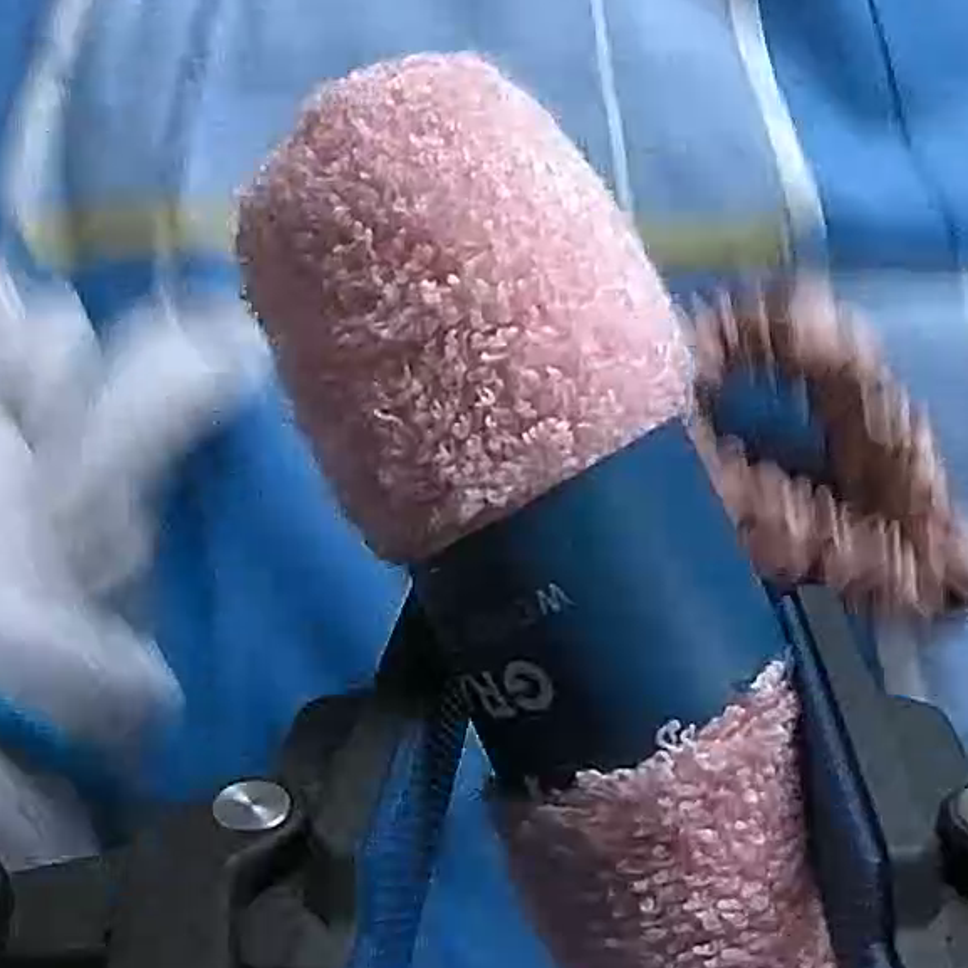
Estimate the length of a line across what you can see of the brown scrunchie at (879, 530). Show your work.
True span ≈ 6.5 cm
Opposite edges: (745, 293), (898, 614)
Apparent span = √((898 - 745)² + (614 - 293)²) = 356 px
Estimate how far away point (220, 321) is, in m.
0.18
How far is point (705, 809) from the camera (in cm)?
8.8
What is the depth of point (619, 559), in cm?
9.3
